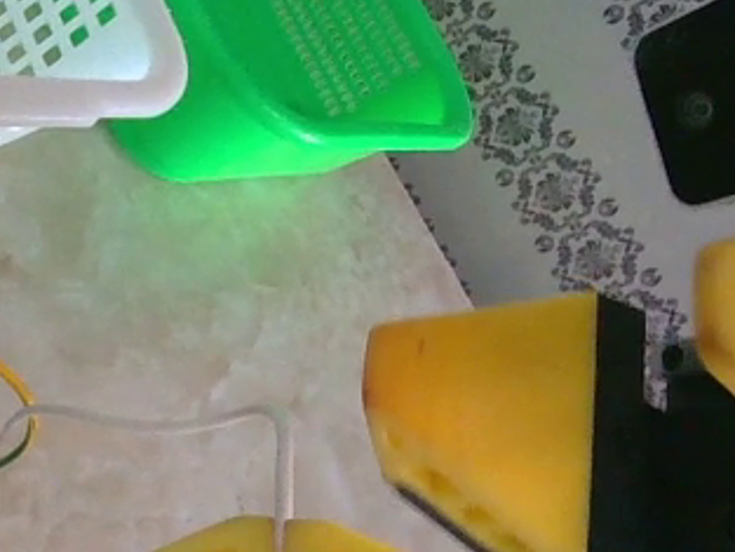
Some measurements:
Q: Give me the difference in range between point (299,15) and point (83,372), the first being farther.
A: Approximately 25.2 centimetres.
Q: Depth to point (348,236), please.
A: Its depth is about 59.1 centimetres.
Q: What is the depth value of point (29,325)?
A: Roughly 35.3 centimetres.
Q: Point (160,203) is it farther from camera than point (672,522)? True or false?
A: true
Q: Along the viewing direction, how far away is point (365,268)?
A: 58.4 centimetres, roughly.
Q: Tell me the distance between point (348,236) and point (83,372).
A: About 25.7 centimetres apart.
